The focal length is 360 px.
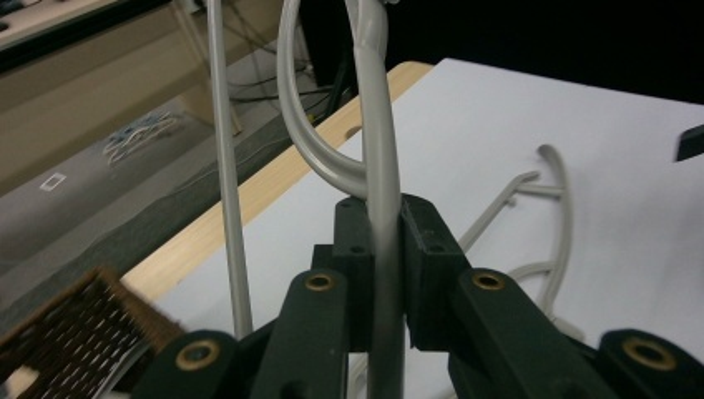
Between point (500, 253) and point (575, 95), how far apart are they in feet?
1.084

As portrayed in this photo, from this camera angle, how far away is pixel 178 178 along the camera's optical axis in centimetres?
170.7

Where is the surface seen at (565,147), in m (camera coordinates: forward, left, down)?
(0.478, -0.285, -0.070)

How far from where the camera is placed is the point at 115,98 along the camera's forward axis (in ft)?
4.621

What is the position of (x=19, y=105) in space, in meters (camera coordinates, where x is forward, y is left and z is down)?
(1.189, 1.106, -0.313)

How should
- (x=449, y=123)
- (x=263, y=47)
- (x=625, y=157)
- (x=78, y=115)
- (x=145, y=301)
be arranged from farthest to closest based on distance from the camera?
(x=263, y=47) > (x=78, y=115) > (x=449, y=123) > (x=625, y=157) > (x=145, y=301)

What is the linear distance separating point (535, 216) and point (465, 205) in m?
0.078

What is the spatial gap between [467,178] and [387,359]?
41.3 cm

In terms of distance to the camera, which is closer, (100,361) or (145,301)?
(145,301)

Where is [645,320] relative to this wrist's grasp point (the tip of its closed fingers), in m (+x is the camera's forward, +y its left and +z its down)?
(0.203, -0.250, 0.099)

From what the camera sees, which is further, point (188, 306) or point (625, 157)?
point (625, 157)

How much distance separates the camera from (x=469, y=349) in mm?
67

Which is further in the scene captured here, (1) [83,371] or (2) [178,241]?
(2) [178,241]

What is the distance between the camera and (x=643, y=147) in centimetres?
45.6

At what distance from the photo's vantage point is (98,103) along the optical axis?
1.369 m

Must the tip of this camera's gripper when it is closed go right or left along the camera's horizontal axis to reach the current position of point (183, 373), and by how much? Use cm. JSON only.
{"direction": "left", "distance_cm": 3.4}

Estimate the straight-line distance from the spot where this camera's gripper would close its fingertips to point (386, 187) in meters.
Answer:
0.021

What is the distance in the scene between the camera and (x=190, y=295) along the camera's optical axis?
0.414 meters

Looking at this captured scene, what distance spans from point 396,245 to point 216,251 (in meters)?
0.410

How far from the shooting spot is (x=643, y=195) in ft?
1.331

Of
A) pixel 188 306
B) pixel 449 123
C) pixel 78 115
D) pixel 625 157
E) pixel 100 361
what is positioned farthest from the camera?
pixel 78 115

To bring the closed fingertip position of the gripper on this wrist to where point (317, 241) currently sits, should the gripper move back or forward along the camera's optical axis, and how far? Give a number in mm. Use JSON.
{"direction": "forward", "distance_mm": 323}

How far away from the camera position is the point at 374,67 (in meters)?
0.113

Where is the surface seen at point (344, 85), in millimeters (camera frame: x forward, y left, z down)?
(1615, 33, -511)

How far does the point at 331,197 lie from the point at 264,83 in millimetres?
1893

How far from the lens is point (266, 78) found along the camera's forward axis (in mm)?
2214

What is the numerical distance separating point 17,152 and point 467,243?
5.077ft
